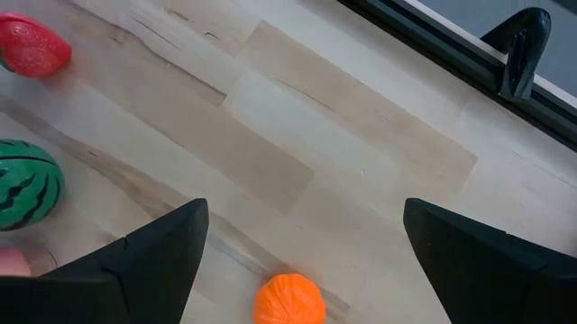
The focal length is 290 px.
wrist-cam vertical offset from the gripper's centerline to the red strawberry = 0.057 m up.
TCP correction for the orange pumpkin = 0.009 m to the left and 0.106 m down.
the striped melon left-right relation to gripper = Left.
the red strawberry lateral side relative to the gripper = Left.
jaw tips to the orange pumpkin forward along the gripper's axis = 0.057 m.
